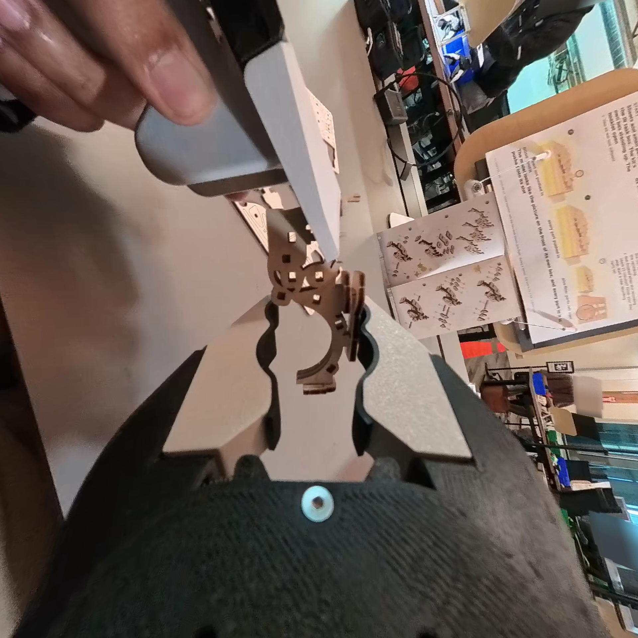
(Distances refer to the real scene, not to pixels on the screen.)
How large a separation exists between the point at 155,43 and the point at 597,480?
6696mm

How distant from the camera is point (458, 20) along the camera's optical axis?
1.563m

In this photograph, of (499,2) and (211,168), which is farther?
(499,2)

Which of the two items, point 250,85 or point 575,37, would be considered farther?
point 575,37

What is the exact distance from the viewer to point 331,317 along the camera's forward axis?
0.121 metres

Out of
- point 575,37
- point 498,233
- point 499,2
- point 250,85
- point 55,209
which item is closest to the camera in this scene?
point 250,85

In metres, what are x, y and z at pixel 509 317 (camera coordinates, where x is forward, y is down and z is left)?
(0.374, -0.002, -0.266)

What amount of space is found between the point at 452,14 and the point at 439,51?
25.3 cm

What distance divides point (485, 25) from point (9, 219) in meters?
2.233

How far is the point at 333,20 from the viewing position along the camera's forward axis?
0.447m

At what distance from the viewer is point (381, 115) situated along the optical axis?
0.548 m

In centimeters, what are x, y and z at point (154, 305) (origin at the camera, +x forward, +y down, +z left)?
(16.2, -0.8, 9.9)

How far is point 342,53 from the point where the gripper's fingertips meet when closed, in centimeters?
52.8

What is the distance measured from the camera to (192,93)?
79mm

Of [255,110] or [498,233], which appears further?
[498,233]

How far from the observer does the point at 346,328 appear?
123 millimetres

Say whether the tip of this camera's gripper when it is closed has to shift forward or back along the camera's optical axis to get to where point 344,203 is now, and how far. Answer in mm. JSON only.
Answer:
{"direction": "forward", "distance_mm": 209}

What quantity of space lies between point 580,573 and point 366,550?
36 mm

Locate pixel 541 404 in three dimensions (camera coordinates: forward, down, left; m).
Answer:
(3.767, 1.204, -3.126)

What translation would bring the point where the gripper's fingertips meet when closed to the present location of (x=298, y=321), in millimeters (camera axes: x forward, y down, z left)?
(103, 17, 20)

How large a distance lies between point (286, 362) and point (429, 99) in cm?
203.7

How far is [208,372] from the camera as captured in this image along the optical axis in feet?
0.275

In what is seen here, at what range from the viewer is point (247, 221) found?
0.226m

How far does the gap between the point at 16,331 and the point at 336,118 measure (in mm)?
436

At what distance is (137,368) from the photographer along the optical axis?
5.89 inches

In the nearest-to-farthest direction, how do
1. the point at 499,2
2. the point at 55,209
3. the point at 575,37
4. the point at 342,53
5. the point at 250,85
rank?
the point at 250,85
the point at 55,209
the point at 342,53
the point at 499,2
the point at 575,37

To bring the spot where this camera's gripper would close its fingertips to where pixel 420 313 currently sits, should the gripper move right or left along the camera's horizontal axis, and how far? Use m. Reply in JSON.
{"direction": "right", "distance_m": 0.153}
